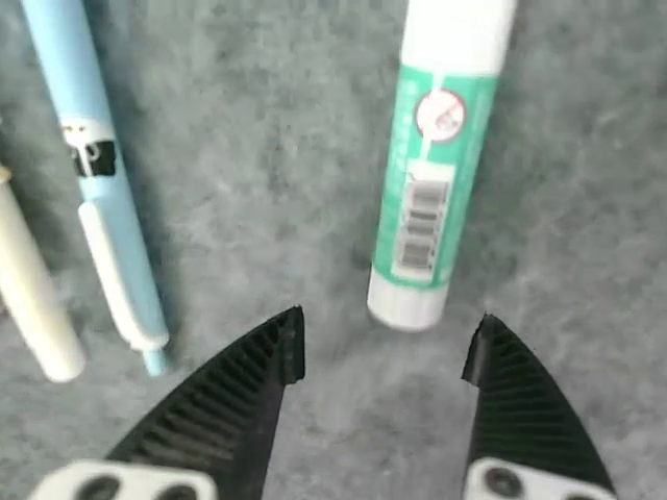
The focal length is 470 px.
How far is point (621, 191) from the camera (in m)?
0.118
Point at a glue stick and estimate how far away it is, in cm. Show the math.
Location: (434, 157)
Edges: (389, 152), (475, 168)
Size in pixels = √((475 − 389)² + (168 − 152)²) = 87 px
Actual size ≈ 1.9 cm
Depth = focal length × actual size ÷ size in pixels = 470 × 1.9 ÷ 87 = 10.3 cm
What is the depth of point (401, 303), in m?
0.116
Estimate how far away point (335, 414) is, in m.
0.156
